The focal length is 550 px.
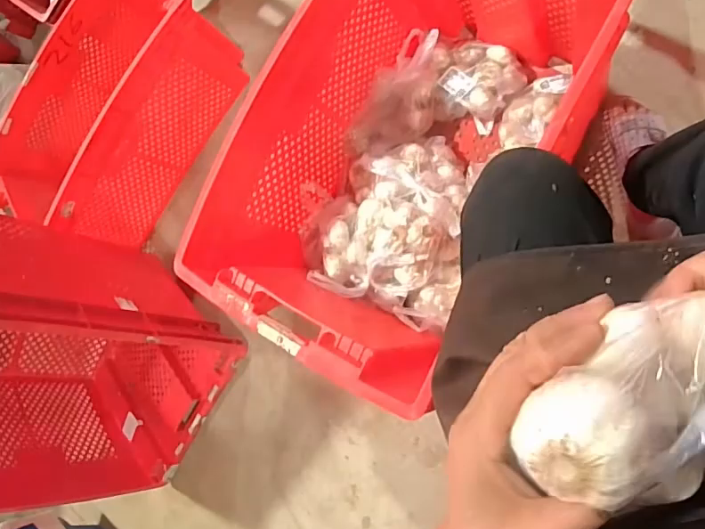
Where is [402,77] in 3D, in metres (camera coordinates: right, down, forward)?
(0.069, -0.312, 0.878)

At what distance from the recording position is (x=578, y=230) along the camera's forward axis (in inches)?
15.96

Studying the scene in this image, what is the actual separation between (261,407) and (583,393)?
0.896 m

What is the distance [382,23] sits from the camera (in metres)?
0.865

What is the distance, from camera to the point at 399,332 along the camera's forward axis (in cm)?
84.0

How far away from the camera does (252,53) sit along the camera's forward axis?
1.139 meters

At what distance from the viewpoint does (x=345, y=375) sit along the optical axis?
2.042ft

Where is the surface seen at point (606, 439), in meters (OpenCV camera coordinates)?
(0.091, 0.065, 0.177)

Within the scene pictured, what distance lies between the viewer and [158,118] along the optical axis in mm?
1011

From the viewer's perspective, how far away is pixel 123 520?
3.816 ft

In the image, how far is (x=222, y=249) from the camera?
79.7 cm

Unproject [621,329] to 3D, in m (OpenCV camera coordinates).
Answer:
(0.111, 0.027, 0.206)

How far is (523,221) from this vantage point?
0.405m
